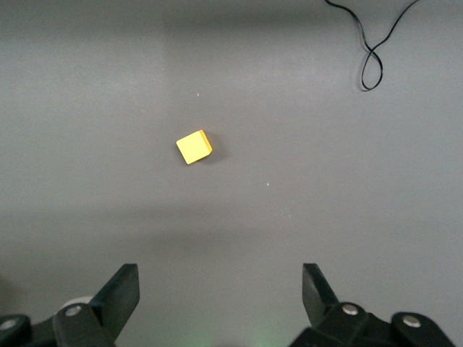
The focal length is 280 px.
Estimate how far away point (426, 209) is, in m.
0.60
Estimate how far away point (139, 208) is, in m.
0.62
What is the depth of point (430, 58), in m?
0.54
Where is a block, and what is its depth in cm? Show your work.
Location: (194, 147)
Edge pixels: (189, 135), (201, 159)
Size in pixels = √((201 − 189)² + (159 − 135)²) = 27 px
Real size ≈ 5.1 cm
Distance = focal length × real size ÷ size in pixels = 280 × 5.1 ÷ 27 = 52.9 cm
